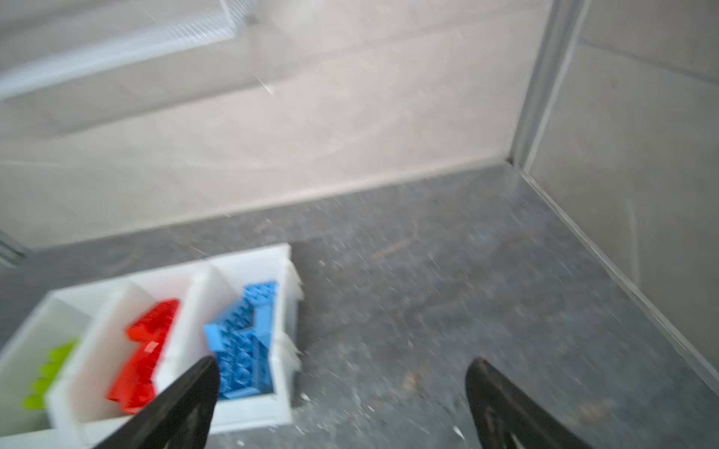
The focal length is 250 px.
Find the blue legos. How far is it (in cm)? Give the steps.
Location: (249, 341)
Opposite edges: (236, 398), (240, 298)
Span in pixels = sqrt((240 - 236)^2 + (398 - 298)^2) = 100 px
True span: about 11.1 cm
Depth = focal length * true span / span in pixels = 250 * 11.1 / 100 = 27.8 cm
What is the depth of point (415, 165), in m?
0.525
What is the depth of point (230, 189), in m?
0.543
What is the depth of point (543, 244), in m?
0.355
